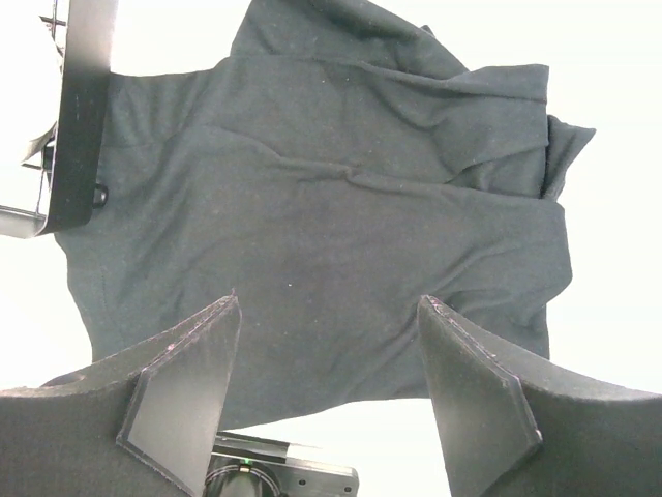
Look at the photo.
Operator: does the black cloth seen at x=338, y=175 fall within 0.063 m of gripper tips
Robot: No
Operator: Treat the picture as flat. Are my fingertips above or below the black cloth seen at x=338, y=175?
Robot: Below
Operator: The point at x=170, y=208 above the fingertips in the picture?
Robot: Yes
